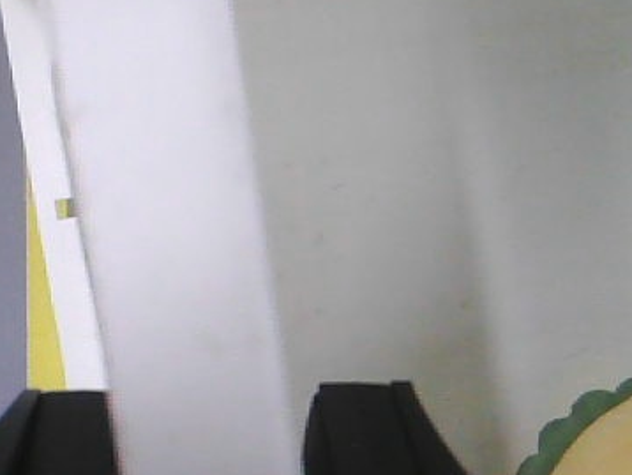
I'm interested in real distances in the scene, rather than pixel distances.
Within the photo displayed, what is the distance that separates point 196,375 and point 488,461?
24.4cm

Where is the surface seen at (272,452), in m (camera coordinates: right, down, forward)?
(-0.004, 0.018, 0.074)

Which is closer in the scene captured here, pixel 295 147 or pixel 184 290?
pixel 184 290

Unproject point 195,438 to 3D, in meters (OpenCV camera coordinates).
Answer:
(-0.010, 0.017, 0.072)

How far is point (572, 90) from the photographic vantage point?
0.327 meters

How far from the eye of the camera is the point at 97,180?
71 millimetres

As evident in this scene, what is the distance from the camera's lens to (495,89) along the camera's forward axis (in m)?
0.320

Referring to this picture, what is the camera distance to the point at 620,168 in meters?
0.329

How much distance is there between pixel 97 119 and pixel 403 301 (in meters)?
0.238

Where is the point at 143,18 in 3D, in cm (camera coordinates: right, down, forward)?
(-1.4, -1.8, 7.1)

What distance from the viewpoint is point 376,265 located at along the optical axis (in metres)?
0.301

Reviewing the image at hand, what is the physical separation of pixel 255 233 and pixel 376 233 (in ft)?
0.755

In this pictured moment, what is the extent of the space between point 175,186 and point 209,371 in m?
0.016

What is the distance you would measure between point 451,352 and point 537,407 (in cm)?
3.4

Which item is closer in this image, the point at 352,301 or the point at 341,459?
the point at 341,459

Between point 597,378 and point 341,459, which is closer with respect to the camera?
point 341,459

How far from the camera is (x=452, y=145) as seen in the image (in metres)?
0.313

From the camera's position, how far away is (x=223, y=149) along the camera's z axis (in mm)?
72

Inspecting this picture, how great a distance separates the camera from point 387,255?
0.991 ft

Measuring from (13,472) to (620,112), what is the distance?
29.1cm

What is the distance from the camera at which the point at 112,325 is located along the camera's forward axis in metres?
0.072
